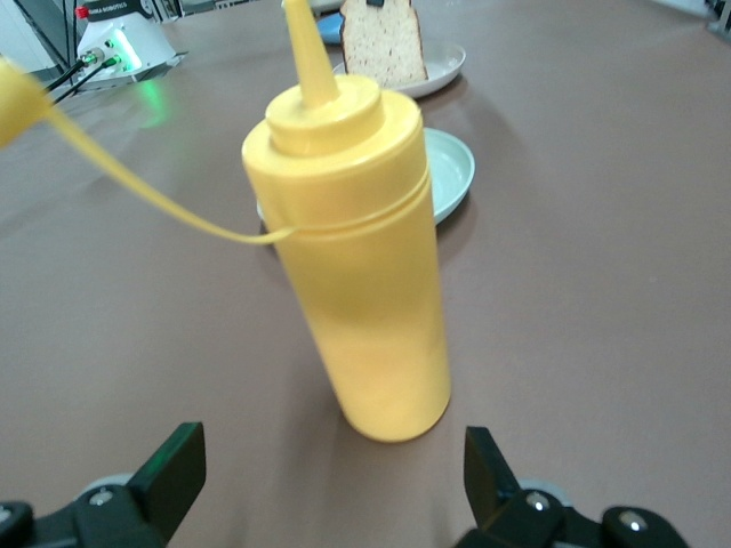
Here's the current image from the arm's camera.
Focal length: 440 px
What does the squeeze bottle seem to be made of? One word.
Plastic
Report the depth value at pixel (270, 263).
375 mm
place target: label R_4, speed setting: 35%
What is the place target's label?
The place target's label is R_4.
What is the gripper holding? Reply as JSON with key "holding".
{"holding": null}
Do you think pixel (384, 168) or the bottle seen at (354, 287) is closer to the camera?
Pixel (384, 168)
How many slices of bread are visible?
Just one slice
